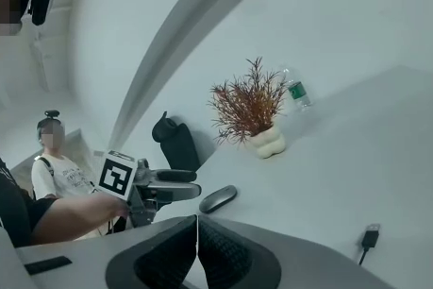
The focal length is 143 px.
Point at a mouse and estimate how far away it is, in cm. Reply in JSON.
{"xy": [218, 198], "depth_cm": 35.0}
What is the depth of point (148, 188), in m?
0.25
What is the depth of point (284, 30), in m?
0.45
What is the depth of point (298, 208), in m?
0.20
